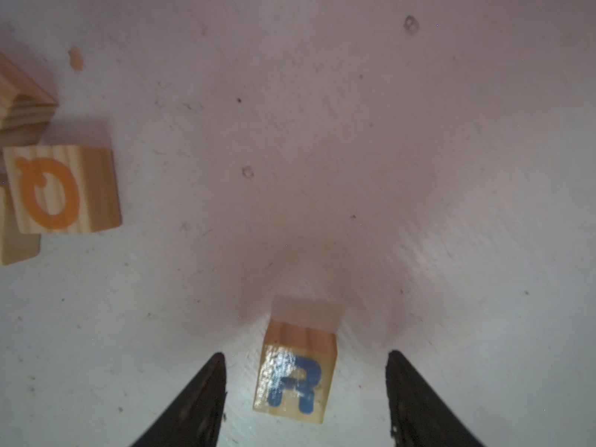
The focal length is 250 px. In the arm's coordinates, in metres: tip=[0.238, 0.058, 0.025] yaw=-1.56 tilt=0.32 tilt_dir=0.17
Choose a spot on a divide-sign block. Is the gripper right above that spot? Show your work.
Divide-sign block: pixel (22, 101)
Where the gripper would land: (313, 361)
Gap right in the picture ≈ -0.106 m
Gap up in the picture ≈ 0.091 m
Picture right, in the arm's axes = (cos(yaw), sin(yaw)) = (cos(-1.56), sin(-1.56)) = (0.011, -1.000)
Picture up, in the arm's axes = (-sin(yaw), cos(yaw)) = (1.000, 0.011)
Move = gap right × picture right + gap up × picture up = -0.106 × (0.011, -1.000) + 0.091 × (1.000, 0.011) = (0.090, 0.107) m
Goal = tip + move = (0.238, 0.058) + (0.090, 0.107) = (0.328, 0.165) m
Length of the move = √(0.090² + 0.107²) = 0.140 m
Lined up (within 0.02 m)? 0.140 ≥ 0.02, so no
